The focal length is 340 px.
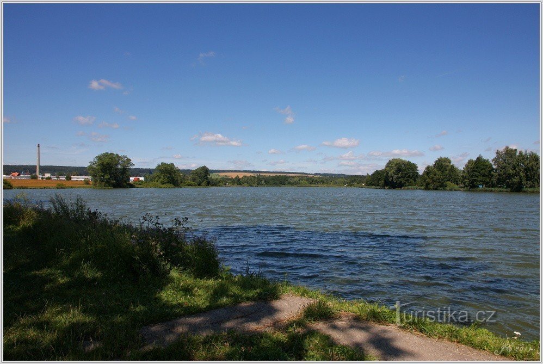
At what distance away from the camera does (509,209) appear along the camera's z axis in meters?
37.0

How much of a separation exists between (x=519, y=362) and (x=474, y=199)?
6024 centimetres

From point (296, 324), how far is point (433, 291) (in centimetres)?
573

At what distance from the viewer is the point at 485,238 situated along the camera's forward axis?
17.9 metres

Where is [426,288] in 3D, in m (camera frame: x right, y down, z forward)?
(4.11, 2.82, 9.00)

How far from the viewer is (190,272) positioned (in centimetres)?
692

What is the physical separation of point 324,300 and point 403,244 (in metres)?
11.0

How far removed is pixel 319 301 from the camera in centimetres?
548

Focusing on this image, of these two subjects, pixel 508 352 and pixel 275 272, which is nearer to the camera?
pixel 508 352

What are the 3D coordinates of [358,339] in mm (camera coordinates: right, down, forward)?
(1101, 1995, 4312)

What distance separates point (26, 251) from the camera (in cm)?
723

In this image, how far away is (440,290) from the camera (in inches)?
349

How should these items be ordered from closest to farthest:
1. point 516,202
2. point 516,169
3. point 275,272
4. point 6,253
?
point 6,253 < point 275,272 < point 516,202 < point 516,169

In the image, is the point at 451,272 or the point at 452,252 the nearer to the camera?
the point at 451,272

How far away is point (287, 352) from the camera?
3.91m

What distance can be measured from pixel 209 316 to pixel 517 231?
890 inches

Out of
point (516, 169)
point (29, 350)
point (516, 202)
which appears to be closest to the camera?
point (29, 350)

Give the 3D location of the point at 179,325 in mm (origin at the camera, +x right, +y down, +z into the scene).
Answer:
(-1220, 1900, 4496)

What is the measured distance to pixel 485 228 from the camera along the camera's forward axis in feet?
71.3

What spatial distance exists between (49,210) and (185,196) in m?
50.2

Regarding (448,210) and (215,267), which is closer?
(215,267)

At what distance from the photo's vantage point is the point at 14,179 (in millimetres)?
69312

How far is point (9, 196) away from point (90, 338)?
49.7m
